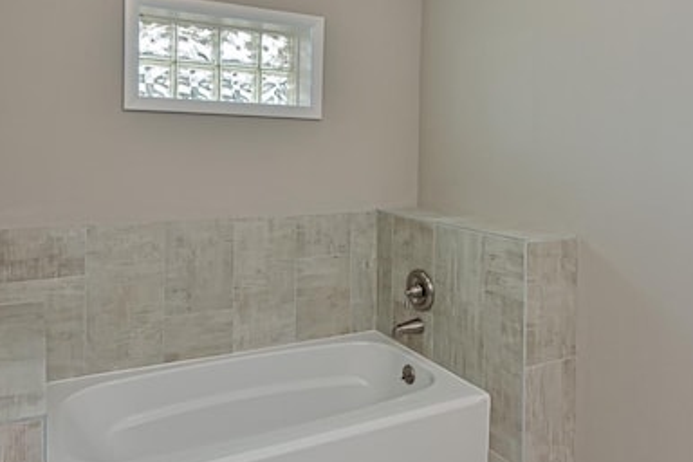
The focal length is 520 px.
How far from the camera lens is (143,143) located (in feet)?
7.14

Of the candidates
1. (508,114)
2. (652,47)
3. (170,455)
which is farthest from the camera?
(508,114)

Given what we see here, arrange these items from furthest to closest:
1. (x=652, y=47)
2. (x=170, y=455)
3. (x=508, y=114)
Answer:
(x=508, y=114) → (x=652, y=47) → (x=170, y=455)

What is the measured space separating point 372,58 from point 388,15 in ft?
0.86

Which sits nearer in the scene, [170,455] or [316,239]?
[170,455]

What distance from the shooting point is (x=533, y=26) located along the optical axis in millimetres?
2365

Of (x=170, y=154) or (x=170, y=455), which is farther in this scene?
(x=170, y=154)

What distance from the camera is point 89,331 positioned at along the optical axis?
210cm

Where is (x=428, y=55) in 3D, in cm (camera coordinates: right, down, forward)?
(43, -97, 293)

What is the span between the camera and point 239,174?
8.00 ft

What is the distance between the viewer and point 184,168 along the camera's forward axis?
2288mm

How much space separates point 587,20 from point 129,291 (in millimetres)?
2160

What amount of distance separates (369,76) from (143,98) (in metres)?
1.23

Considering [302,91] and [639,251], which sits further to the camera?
[302,91]

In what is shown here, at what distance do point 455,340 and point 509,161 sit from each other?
0.84 m

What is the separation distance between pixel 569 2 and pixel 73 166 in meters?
2.13

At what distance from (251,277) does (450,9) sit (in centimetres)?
171

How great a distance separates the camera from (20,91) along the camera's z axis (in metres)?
1.88

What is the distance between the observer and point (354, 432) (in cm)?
186

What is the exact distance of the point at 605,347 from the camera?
85.4 inches

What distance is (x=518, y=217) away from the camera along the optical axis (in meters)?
2.47

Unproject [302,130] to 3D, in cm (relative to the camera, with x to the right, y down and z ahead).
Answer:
(-23, -51, 262)

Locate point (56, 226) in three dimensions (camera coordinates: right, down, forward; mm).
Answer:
(-1208, -18, 2004)
